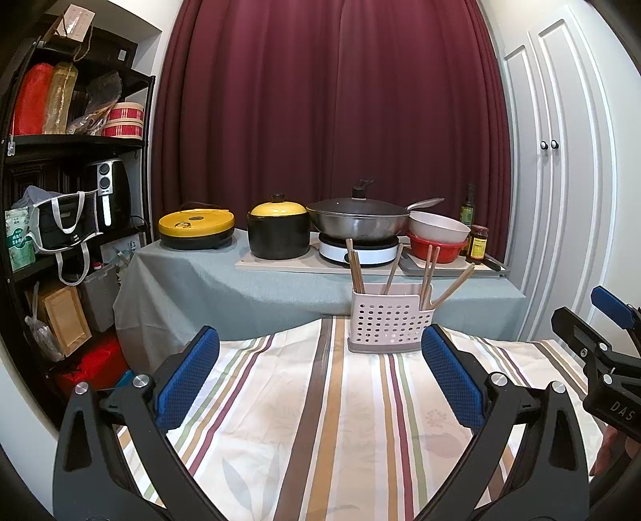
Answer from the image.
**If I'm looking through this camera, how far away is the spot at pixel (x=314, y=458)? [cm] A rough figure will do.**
roughly 27 cm

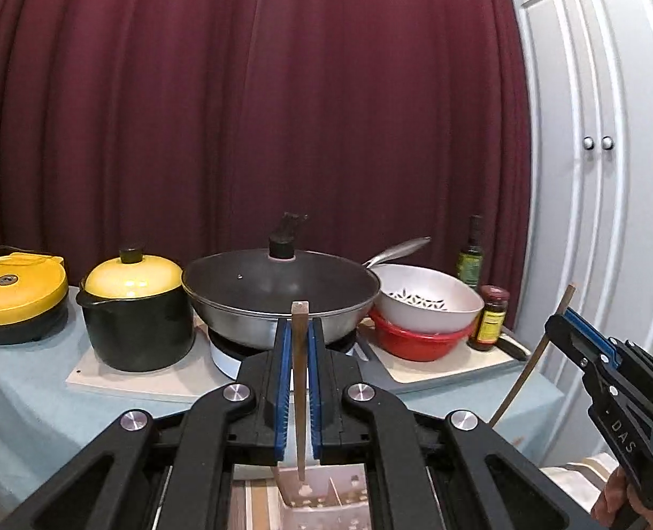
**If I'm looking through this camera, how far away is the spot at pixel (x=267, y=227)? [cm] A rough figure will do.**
roughly 84 cm

